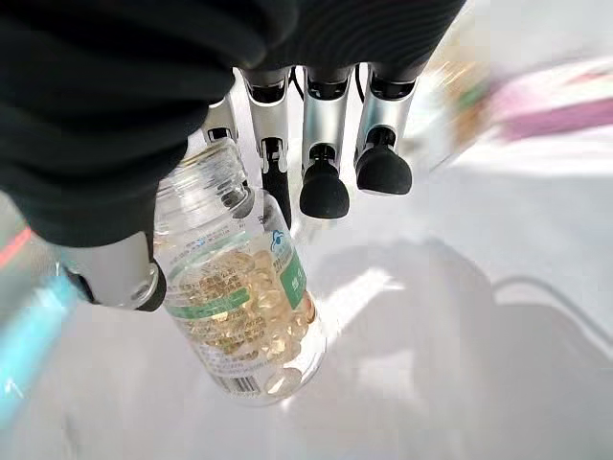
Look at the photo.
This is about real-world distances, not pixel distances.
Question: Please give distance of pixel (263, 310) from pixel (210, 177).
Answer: 42mm.

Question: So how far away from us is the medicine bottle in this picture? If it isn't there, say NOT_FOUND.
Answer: 86mm.

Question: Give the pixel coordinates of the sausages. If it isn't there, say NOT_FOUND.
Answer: NOT_FOUND

